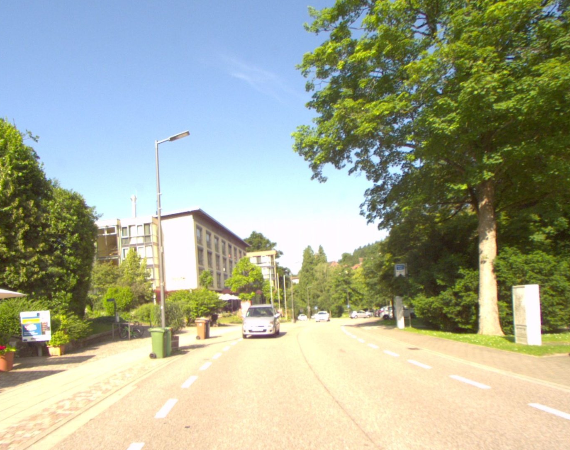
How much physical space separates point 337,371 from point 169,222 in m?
45.6

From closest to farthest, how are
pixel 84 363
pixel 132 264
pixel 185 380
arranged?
pixel 185 380, pixel 84 363, pixel 132 264

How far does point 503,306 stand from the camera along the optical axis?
50.7 feet

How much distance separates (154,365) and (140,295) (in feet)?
96.8

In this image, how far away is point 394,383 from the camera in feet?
24.1

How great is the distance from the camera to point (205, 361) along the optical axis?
10610 millimetres

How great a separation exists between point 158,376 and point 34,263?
905 centimetres

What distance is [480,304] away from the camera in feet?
51.1

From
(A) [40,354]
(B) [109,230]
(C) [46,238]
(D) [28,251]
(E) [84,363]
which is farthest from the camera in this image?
(B) [109,230]

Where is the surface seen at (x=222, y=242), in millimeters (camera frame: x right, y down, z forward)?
(-10762, 2932, 64015)

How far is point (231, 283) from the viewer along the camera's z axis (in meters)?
53.6

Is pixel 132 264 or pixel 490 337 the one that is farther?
pixel 132 264

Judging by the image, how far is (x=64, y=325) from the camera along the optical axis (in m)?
12.4

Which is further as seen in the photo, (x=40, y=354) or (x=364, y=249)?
(x=364, y=249)

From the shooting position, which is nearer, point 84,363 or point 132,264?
point 84,363

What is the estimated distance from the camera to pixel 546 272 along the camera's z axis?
47.2 feet

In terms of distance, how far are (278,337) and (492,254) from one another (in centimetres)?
969

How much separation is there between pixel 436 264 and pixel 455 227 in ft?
21.7

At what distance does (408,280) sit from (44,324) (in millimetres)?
17644

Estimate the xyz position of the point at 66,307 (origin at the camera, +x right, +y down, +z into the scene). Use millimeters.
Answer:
(-8918, 3248, 14113)

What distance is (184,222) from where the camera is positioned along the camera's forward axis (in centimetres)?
5053

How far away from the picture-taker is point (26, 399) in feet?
20.6

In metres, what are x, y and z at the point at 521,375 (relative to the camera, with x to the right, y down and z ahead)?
(4.80, 3.09, 7.86)
